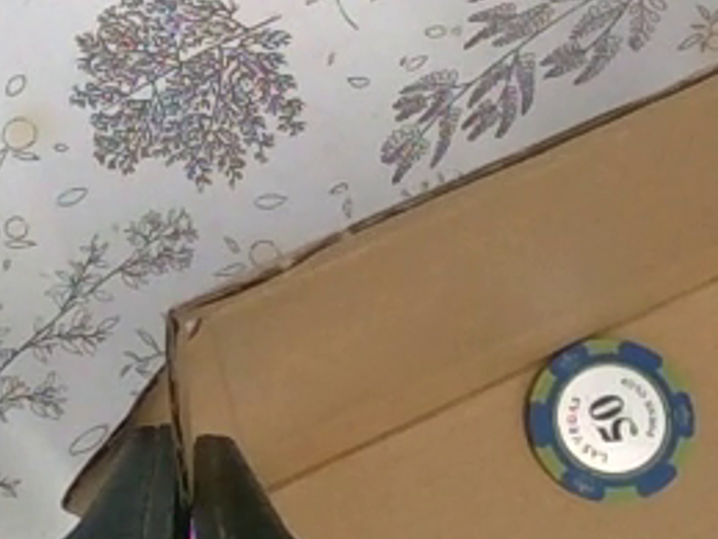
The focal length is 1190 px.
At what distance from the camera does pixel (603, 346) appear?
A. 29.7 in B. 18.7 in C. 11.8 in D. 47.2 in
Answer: C
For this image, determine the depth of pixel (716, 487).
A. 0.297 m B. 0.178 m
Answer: A
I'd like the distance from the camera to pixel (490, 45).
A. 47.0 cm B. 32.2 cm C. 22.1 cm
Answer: B
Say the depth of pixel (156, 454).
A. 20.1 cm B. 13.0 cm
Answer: B
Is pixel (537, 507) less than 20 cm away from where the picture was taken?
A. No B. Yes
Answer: A
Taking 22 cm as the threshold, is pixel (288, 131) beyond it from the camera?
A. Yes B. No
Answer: A
